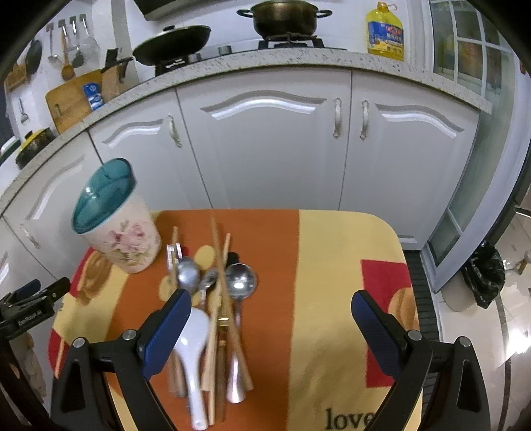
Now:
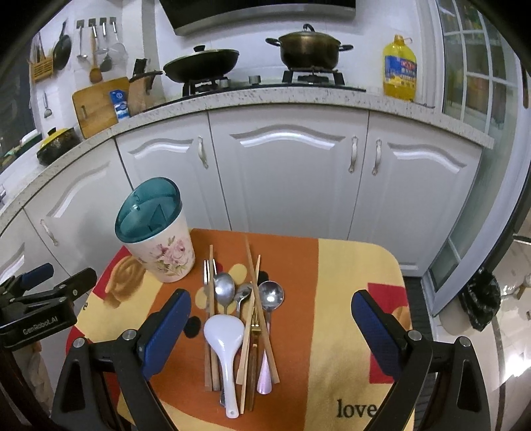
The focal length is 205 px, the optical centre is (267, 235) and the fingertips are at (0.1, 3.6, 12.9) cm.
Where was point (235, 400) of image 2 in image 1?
[202, 409]
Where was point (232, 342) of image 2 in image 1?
[196, 340]
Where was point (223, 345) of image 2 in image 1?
[187, 343]
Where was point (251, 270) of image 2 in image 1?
[217, 251]
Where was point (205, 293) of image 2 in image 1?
[169, 283]
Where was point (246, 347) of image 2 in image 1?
[213, 345]
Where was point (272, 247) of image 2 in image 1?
[245, 224]
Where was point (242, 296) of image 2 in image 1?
[207, 284]
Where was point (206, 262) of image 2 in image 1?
[169, 246]
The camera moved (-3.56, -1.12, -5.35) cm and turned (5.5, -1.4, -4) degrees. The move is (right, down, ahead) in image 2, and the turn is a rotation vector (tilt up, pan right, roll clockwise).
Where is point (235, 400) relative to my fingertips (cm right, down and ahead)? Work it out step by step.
Same point in image 1: (202, 409)
Lens distortion: too large to triangulate
Depth ≈ 17.8 cm
Right of the camera ≈ -3.7 cm
Down from the camera ≈ 19.1 cm
Offset = (right, down, depth) - fingertips = (-3.7, 19.1, 17.8) - (0.1, 3.6, 12.9) = (-3.8, 15.5, 4.9) cm
Would closing now pinch that exact spot? no
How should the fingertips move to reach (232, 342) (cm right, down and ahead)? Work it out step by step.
Same point in image 1: (196, 340)
Lens distortion: too large to triangulate
Depth ≈ 22.9 cm
Right of the camera ≈ -4.4 cm
Down from the camera ≈ 13.5 cm
Offset = (right, down, depth) - fingertips = (-4.4, 13.5, 22.9) - (0.1, 3.6, 12.9) = (-4.5, 9.9, 10.0) cm
Would closing now pinch that exact spot? no
